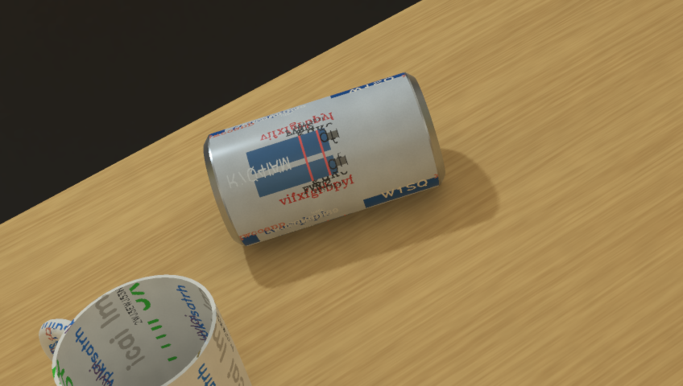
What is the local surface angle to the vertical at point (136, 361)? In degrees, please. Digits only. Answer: 2
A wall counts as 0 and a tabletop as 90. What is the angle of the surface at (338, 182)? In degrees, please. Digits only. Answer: 11
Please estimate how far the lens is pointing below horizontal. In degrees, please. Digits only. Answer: 37
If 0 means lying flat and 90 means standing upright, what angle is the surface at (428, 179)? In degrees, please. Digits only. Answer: 68
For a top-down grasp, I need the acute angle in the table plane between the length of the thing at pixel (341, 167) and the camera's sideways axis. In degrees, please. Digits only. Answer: 10
